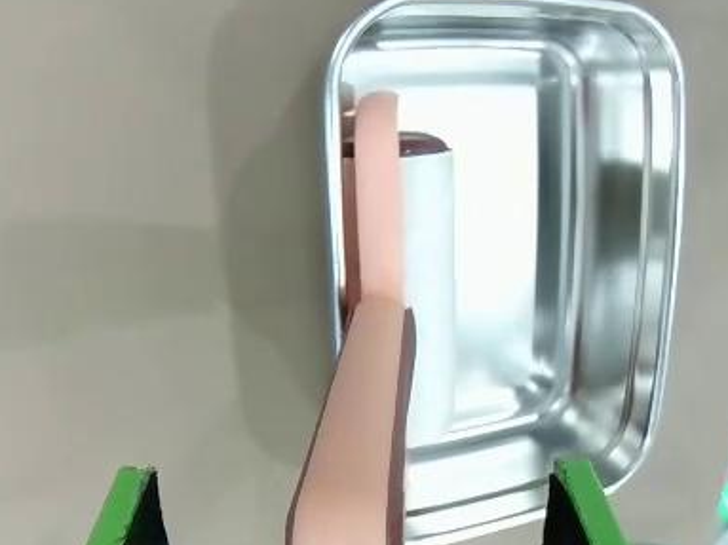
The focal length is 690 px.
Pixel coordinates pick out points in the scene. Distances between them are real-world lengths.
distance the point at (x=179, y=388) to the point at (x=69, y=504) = 0.069m
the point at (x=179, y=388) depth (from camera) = 0.251m
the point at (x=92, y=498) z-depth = 0.251m
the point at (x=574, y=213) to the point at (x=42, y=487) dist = 0.241m
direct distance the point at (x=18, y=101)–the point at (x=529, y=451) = 0.241m
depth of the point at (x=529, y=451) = 0.280m
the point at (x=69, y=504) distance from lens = 0.248m
